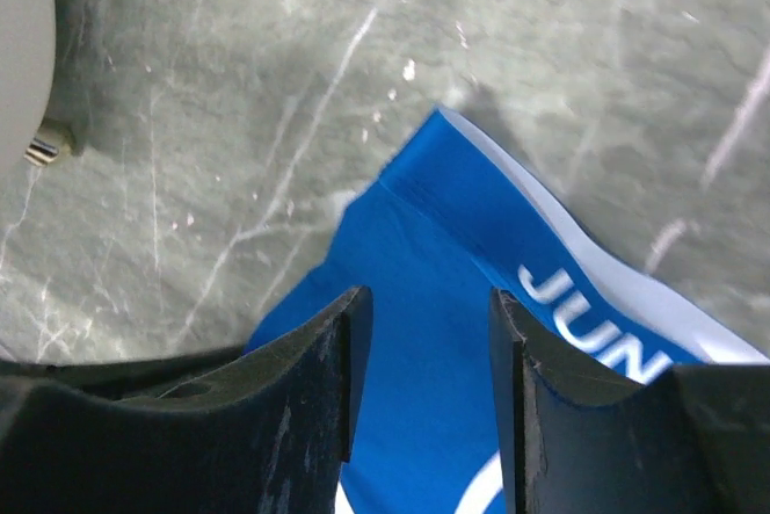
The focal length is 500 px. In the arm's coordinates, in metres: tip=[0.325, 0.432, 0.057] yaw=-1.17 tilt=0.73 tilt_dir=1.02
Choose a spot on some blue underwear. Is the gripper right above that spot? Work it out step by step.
Blue underwear: at (442, 244)
Where the gripper would land: (478, 262)
Offset right in the picture ~ -0.016 m
Offset up in the picture ~ 0.004 m
Picture right, in the arm's axes = (cos(yaw), sin(yaw)) = (cos(-1.17), sin(-1.17)) = (0.390, -0.921)
Picture up, in the arm's axes = (-sin(yaw), cos(yaw)) = (0.921, 0.390)
Move = offset right * picture right + offset up * picture up = -0.016 * (0.390, -0.921) + 0.004 * (0.921, 0.390) = (-0.003, 0.016) m
Target = tip + move = (0.325, 0.432) + (-0.003, 0.016) = (0.322, 0.448) m
Distance to move = sqrt((-0.003)**2 + 0.016**2) = 0.016 m
Lined up (within 0.02 m)? 0.016 < 0.02, so yes
